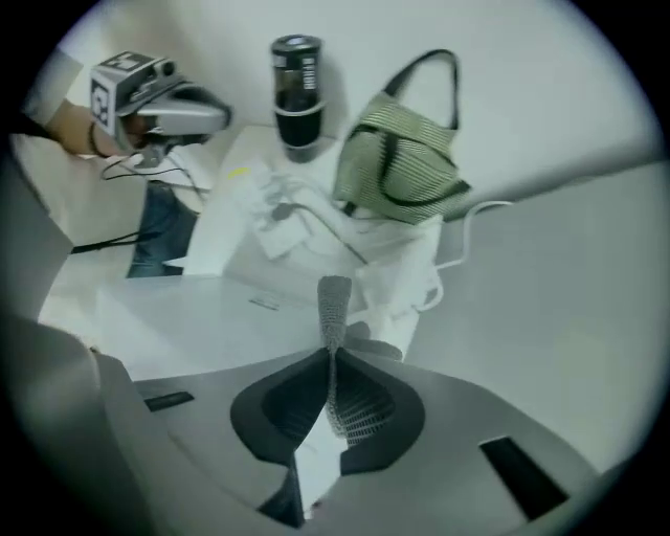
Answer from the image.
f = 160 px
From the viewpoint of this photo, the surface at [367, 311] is 35.1cm away.
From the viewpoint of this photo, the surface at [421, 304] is 38.1cm away.
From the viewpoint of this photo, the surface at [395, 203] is 29.4cm away.
